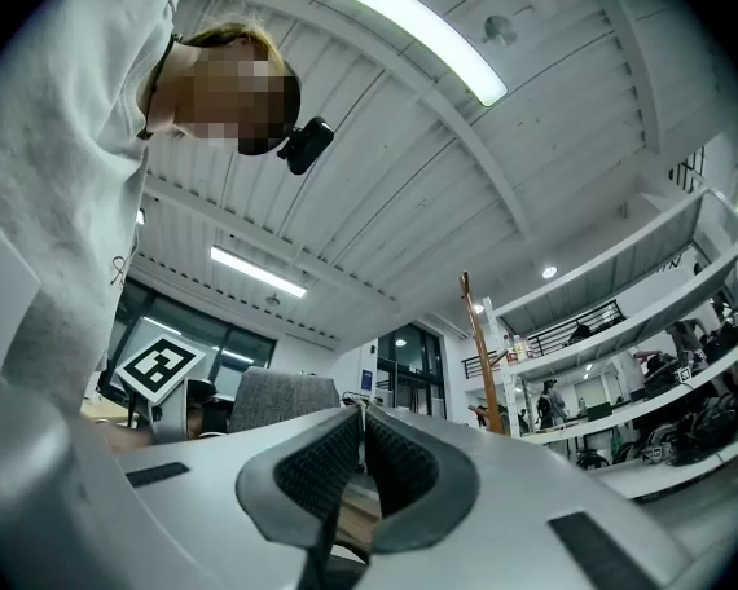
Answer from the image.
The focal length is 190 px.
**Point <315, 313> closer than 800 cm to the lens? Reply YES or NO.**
YES.

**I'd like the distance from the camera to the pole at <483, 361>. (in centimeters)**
Around 59.7 cm.

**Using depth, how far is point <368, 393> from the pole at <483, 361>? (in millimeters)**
Estimated: 3873 mm.

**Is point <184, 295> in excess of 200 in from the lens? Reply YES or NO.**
NO.

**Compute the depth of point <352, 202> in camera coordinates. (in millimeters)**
It's about 1739 mm away.

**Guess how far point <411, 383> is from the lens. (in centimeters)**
That's 521.0 cm.

